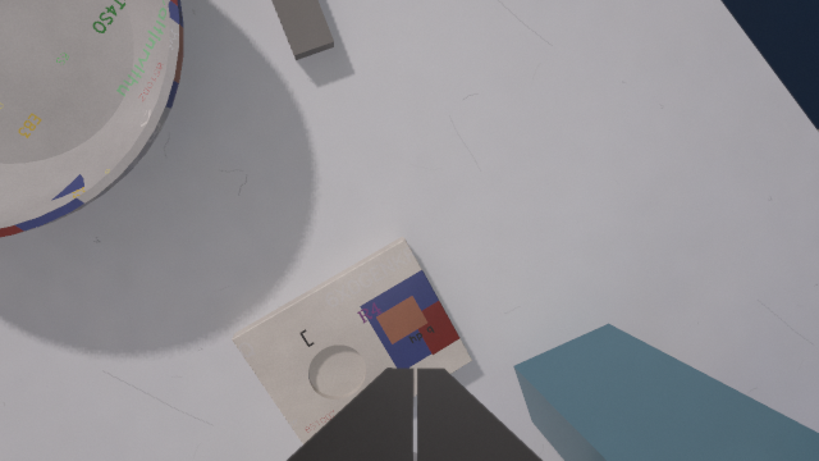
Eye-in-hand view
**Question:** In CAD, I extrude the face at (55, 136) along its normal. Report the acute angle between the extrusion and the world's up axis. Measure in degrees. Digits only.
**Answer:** 0

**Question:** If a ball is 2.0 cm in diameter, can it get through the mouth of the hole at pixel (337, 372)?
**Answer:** Yes

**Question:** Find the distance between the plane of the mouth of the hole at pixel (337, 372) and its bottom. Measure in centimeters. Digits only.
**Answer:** 0.4

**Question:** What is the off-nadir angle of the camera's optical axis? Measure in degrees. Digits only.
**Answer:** 13

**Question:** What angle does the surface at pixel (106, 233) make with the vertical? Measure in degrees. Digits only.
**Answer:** 90

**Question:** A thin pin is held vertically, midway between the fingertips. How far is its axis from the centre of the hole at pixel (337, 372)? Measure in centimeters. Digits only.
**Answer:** 5.6

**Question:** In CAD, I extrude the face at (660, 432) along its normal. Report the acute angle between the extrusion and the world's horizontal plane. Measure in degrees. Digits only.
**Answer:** 0

